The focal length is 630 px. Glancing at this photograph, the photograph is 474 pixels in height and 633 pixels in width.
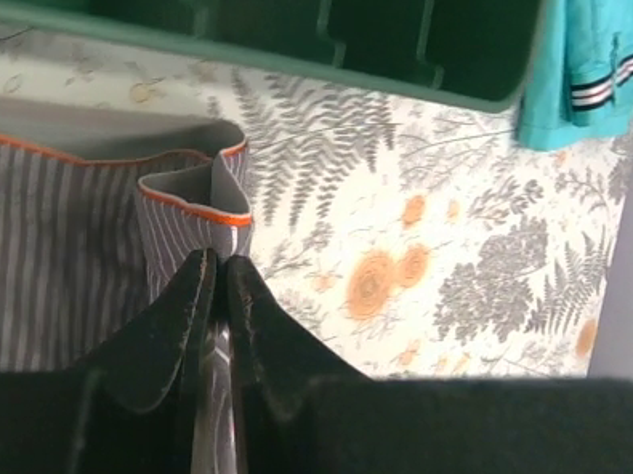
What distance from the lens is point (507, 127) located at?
46.3 cm

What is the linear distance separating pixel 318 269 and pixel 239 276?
0.23 m

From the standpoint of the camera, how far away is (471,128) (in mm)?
432

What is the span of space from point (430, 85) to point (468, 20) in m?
0.07

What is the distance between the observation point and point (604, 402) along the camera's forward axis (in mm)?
36

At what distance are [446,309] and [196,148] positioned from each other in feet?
0.84

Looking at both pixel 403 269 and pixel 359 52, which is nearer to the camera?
pixel 359 52

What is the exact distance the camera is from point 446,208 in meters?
0.44

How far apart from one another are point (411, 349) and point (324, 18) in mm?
282

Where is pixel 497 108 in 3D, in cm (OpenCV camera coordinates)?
(7.9, -5.7, 28.6)

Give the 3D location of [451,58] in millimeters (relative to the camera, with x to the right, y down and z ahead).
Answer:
(65, -88, 314)

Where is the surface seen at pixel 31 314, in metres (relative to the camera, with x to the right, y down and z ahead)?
(-0.114, 0.032, 0.242)

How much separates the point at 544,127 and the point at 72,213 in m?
0.34

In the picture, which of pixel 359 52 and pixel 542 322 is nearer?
pixel 359 52

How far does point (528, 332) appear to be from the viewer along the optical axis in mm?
576

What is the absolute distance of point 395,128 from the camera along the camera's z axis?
375mm

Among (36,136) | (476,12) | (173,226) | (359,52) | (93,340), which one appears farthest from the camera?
(476,12)

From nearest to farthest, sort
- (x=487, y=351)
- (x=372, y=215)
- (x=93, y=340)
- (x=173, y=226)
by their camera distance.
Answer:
(x=173, y=226)
(x=93, y=340)
(x=372, y=215)
(x=487, y=351)

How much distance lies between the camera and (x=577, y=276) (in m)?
0.62

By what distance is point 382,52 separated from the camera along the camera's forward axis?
0.908ft

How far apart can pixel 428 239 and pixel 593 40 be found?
17.4 cm

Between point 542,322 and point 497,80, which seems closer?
point 497,80

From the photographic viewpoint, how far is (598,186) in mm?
599
